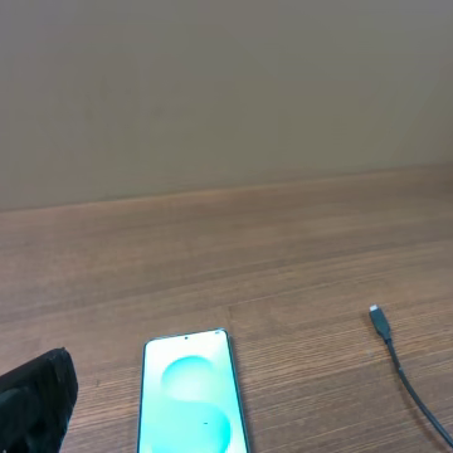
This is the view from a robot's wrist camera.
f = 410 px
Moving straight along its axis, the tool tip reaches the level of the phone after 12.0 centimeters.
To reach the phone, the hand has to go left.
